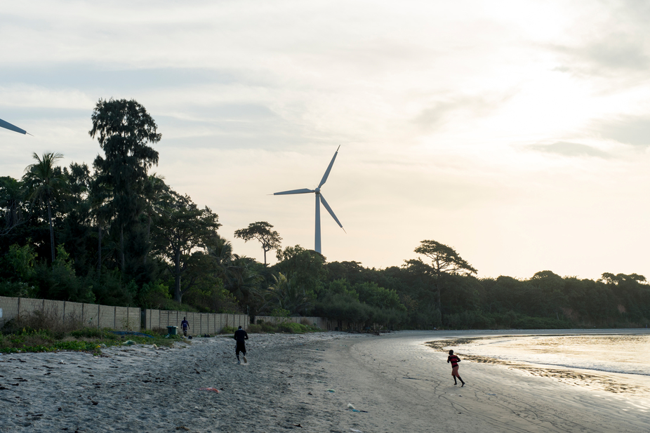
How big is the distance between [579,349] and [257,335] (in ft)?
110

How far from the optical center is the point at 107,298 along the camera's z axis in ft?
139

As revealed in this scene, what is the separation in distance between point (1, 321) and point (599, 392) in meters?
24.9

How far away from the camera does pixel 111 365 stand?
1718 centimetres

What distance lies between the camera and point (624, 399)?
16783 mm

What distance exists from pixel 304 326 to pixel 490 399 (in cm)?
5759

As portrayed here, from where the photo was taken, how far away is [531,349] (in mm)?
51540

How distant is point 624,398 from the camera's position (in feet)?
56.2

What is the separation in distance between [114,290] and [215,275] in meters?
18.8

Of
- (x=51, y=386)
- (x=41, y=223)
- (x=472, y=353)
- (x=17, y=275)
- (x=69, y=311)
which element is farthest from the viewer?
(x=41, y=223)

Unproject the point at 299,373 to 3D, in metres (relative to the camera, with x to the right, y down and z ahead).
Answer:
(-1.06, 6.59, 20.90)

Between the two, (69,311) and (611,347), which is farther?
(611,347)

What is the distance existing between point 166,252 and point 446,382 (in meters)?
46.2

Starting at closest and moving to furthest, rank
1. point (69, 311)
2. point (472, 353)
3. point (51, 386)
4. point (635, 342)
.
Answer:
point (51, 386) < point (69, 311) < point (472, 353) < point (635, 342)

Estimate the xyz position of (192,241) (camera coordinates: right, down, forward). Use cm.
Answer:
(-1547, 303, 5961)

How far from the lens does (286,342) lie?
1873 inches

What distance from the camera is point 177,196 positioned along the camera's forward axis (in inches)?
2691

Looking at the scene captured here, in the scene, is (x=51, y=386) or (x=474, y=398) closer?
(x=51, y=386)

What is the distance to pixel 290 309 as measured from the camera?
79.1m

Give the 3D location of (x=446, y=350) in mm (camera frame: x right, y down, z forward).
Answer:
(11514, 12686, 46730)

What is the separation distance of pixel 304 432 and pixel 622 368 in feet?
87.9

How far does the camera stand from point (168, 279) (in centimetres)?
6022

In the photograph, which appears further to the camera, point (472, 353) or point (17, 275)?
point (472, 353)
